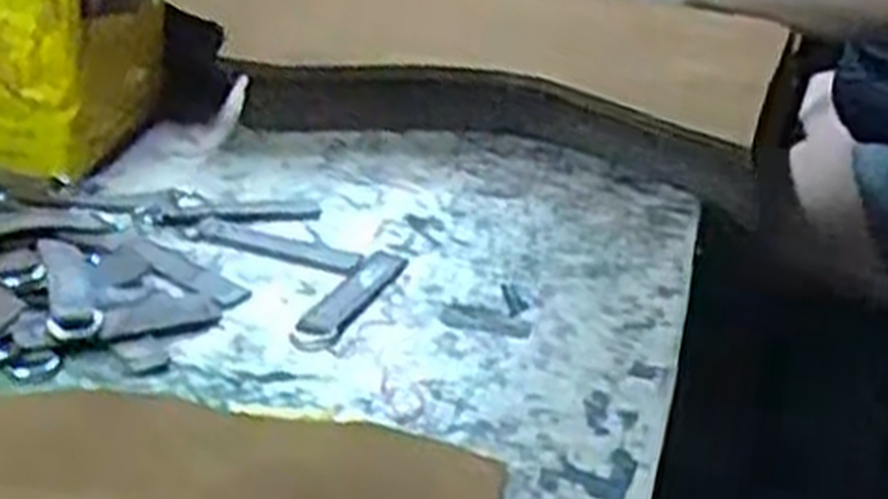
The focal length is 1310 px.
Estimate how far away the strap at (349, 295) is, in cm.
71.0
